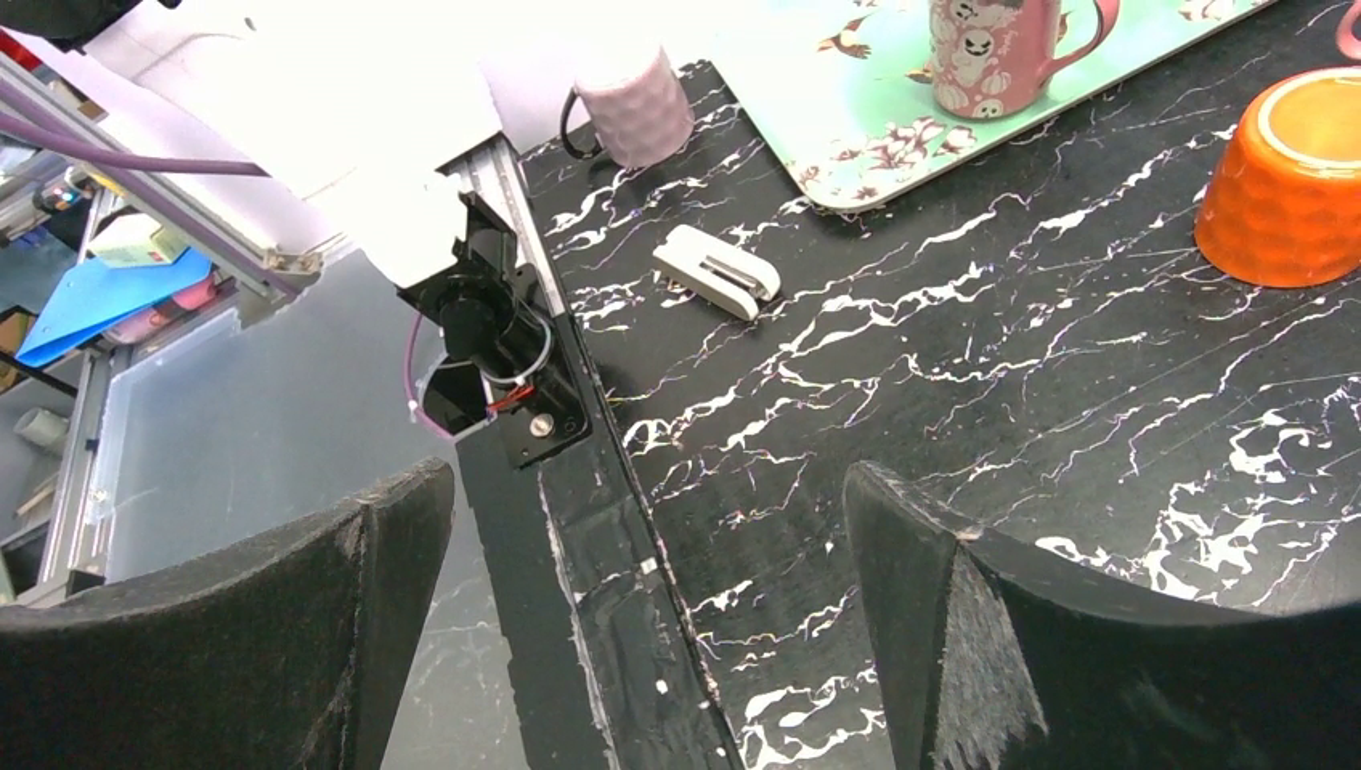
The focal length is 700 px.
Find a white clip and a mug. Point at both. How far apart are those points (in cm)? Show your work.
White clip: pixel (729, 276), depth ≈ 52.3 cm
Mug: pixel (631, 92), depth ≈ 58.8 cm
Offset across the image ≈ 18.5 cm
Depth offset = 58.8 - 52.3 = 6.5 cm
Total distance = √(offset across the image² + depth offset²) = √(18.5² + 6.5²) = 19.6 cm
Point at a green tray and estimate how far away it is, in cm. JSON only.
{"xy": [853, 124], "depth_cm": 57.8}
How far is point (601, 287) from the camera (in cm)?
59.4
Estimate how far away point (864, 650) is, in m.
0.39
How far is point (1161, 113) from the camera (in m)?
0.49
